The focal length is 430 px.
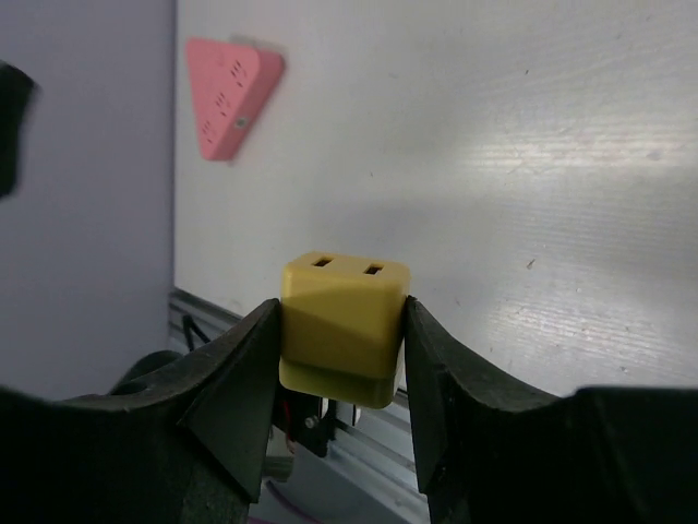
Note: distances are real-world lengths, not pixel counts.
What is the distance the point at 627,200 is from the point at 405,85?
0.577ft

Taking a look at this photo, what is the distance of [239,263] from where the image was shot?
0.513 m

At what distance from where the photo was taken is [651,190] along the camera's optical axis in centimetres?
21.1

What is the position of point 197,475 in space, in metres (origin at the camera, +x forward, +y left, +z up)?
(0.073, 0.027, -0.037)

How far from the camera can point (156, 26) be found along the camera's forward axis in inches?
24.11

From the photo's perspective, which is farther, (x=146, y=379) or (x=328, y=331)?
(x=328, y=331)

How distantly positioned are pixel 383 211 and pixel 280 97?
18.7 cm

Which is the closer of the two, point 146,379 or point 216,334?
point 146,379

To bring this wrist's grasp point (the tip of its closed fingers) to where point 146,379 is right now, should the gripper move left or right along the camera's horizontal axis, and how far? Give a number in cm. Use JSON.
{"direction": "left", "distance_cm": 3.6}

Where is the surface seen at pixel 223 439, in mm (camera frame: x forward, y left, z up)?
(85, 27, -36)

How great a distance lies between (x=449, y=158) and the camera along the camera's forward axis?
0.967 ft

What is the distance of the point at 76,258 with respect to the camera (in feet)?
1.893

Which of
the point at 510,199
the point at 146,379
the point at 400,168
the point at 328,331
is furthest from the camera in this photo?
the point at 400,168

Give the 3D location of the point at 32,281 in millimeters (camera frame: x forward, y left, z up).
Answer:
(544, 419, -27)

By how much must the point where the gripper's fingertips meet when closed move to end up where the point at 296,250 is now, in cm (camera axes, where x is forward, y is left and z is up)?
(27.9, 5.6, 2.8)

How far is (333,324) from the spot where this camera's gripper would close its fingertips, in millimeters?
13

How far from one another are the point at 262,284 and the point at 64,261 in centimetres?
30.1

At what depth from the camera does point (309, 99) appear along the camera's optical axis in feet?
1.324

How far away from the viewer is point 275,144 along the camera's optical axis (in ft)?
1.467

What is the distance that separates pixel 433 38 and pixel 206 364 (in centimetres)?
28.8

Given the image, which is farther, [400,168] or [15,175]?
[400,168]

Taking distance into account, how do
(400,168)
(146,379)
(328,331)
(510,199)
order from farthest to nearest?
(400,168) > (510,199) > (328,331) > (146,379)

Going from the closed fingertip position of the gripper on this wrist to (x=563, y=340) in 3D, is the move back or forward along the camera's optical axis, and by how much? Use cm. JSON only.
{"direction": "forward", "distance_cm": 9.5}

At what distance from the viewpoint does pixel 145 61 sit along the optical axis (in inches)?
23.91

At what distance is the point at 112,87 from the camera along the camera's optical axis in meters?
0.584

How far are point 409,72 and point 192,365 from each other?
0.288 m

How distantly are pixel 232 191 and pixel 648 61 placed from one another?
42.6cm
